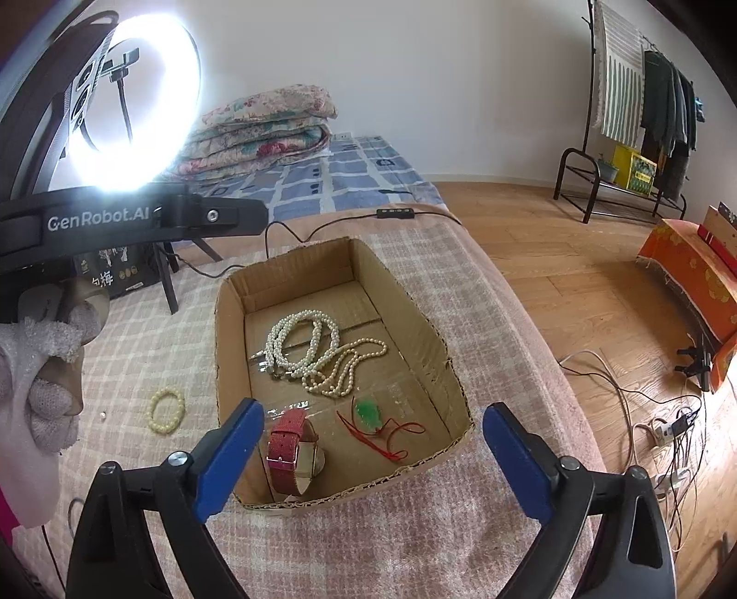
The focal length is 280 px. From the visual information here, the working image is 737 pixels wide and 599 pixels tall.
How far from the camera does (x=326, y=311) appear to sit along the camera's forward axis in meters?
0.325

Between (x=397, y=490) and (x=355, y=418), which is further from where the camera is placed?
(x=355, y=418)

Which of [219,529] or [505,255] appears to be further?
[505,255]

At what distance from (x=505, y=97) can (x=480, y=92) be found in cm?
17.0

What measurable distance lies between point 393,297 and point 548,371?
191mm

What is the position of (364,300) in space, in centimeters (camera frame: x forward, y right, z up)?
(33.2, -0.8, 2.3)

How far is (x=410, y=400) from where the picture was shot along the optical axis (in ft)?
0.780

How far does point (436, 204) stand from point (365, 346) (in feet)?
1.389

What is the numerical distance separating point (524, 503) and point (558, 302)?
92.7 centimetres

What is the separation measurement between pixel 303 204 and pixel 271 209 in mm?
81

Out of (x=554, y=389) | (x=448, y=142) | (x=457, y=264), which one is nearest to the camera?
(x=554, y=389)

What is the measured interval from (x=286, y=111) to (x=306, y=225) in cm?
64.0

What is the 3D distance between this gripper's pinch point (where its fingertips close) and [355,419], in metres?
0.112

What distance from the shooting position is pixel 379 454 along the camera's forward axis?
207mm

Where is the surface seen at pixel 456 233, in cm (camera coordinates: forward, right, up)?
(44.7, 14.3, 14.6)

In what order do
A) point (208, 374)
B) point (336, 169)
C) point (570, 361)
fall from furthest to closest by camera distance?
point (336, 169) → point (570, 361) → point (208, 374)

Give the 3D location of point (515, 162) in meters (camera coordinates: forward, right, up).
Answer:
(1.462, 0.940, 1.024)

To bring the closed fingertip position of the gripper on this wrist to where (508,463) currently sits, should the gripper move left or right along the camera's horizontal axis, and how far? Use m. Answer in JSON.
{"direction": "right", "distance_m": 0.045}

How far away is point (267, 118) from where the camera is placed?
0.779m

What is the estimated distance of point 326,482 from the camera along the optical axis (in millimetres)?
194

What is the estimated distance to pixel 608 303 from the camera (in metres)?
0.762

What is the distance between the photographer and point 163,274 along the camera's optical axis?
34.9 centimetres

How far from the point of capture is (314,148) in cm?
93.1

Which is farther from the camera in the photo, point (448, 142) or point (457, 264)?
point (448, 142)

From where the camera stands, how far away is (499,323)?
0.286 metres

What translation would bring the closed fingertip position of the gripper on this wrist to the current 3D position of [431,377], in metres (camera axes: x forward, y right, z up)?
(0.105, 0.050, -0.012)

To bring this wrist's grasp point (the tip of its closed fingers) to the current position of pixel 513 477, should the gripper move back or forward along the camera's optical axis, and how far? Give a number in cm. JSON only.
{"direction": "back", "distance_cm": 5.6}
